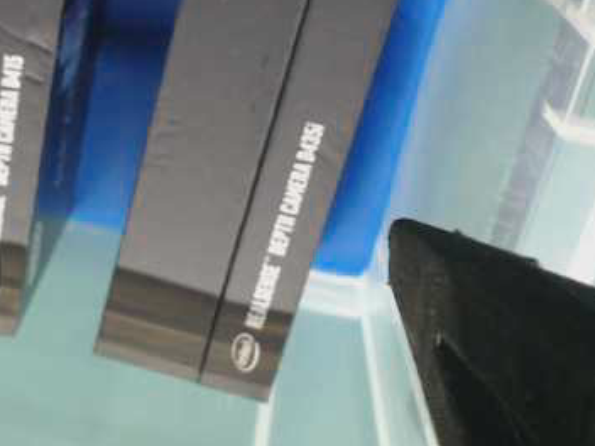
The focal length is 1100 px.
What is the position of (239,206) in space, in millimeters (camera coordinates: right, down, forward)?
(-16, -4, 292)

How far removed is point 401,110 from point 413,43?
0.025 meters

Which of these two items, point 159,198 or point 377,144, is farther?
point 377,144

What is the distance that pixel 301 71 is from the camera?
0.909 feet

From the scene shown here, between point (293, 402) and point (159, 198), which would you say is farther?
point (293, 402)

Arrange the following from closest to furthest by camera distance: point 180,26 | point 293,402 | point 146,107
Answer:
1. point 180,26
2. point 293,402
3. point 146,107

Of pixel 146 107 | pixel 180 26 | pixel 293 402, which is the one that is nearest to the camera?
pixel 180 26

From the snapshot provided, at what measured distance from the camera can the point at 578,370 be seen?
0.334 feet

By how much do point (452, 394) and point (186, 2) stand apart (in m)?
0.160

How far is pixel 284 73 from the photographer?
27.8 cm

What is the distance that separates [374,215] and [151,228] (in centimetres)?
11.8

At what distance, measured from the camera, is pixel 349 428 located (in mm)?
329

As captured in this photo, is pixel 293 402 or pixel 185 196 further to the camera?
pixel 293 402

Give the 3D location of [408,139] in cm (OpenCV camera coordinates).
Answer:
(3.8, -2.9, 37.9)

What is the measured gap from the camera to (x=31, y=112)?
0.284 meters

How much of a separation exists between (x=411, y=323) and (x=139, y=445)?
167 mm

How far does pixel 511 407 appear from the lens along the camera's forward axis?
12.0cm

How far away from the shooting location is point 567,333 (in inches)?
4.28

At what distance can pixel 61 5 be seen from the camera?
27.2cm

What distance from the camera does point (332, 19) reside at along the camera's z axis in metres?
0.271

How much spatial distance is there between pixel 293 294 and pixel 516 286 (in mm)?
182

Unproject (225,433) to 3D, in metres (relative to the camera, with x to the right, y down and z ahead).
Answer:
(-0.021, 0.061, 0.317)

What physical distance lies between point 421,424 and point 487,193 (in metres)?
0.066
